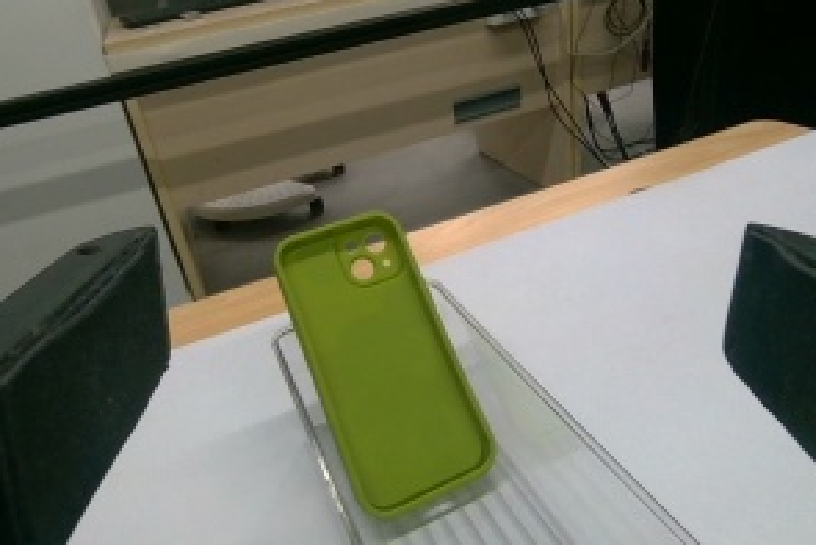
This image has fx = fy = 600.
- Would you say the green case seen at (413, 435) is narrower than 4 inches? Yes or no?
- Yes.
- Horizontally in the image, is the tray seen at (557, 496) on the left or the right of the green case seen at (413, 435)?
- Right.
